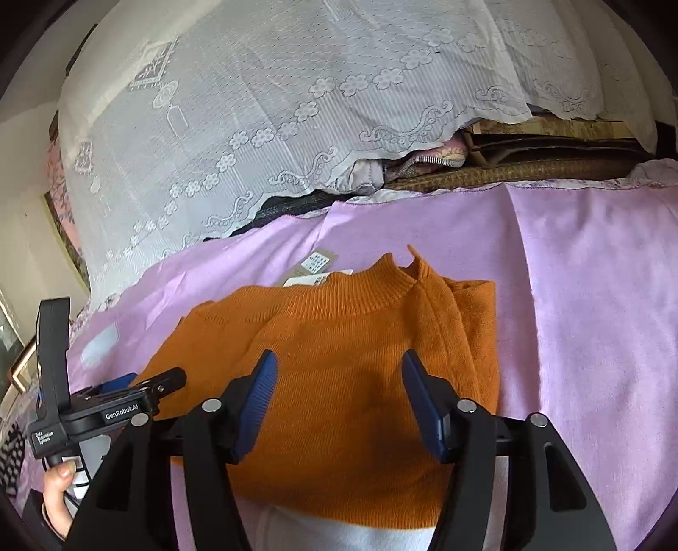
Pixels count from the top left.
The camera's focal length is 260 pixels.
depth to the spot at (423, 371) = 0.097 metres.
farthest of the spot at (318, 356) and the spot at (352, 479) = The spot at (318, 356).
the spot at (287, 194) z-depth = 0.532 metres.
